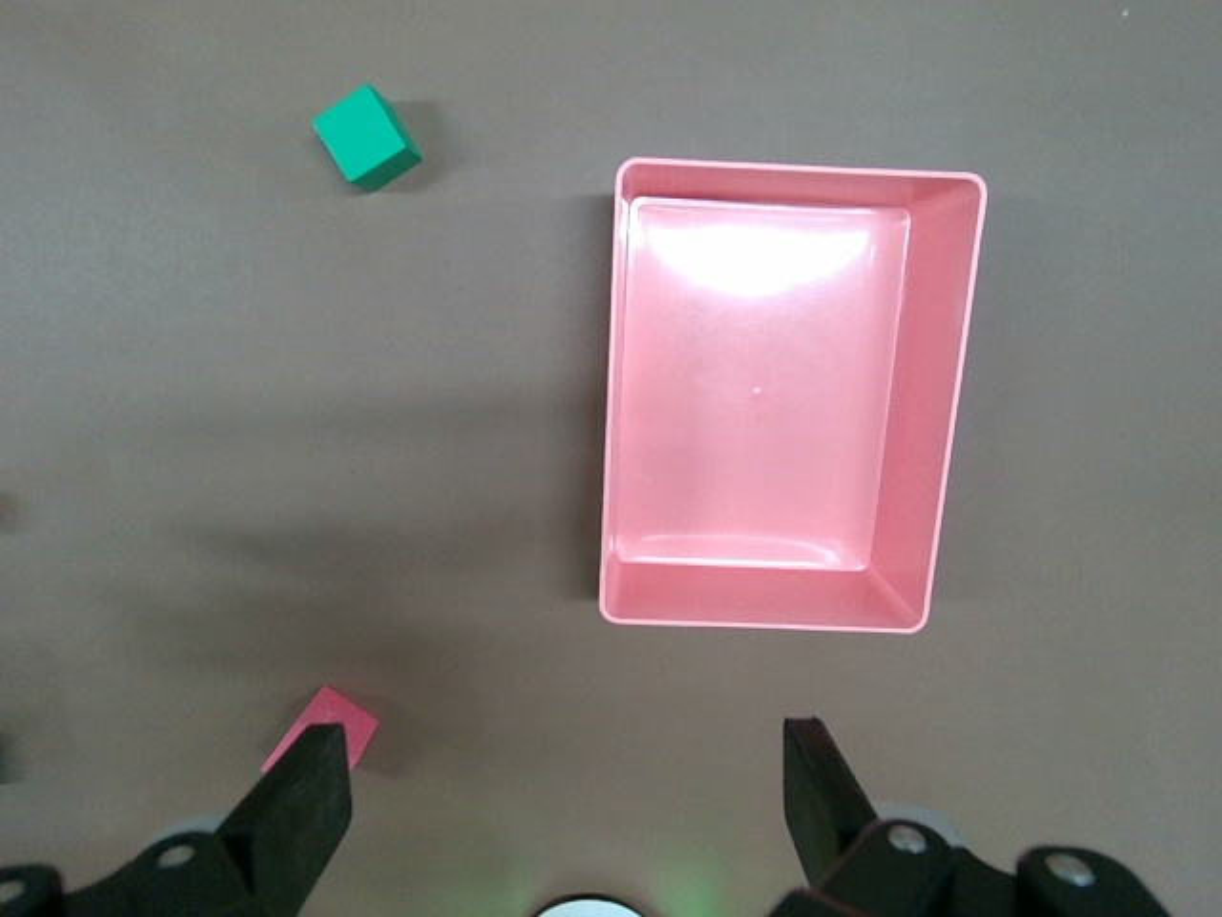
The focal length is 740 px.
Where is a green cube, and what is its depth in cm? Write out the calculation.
Pixel: (361, 138)
Endpoints: (335, 160), (397, 120)
Size in pixels = √((397 − 335)² + (160 − 120)²) = 74 px
Actual size ≈ 5.2 cm
Depth = focal length × actual size / size in pixels = 740 × 5.2 / 74 = 52.0 cm
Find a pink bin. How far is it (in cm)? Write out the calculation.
Pixel: (948, 400)
Endpoints: (779, 627), (801, 169)
Size in pixels = √((801 − 779)² + (627 − 169)²) = 459 px
Actual size ≈ 32.5 cm
Depth = focal length × actual size / size in pixels = 740 × 32.5 / 459 = 52.4 cm
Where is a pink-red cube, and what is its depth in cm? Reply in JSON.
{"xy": [331, 705], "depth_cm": 65.0}
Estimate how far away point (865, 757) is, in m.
0.68
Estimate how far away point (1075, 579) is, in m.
0.64
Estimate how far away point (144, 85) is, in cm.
54.9
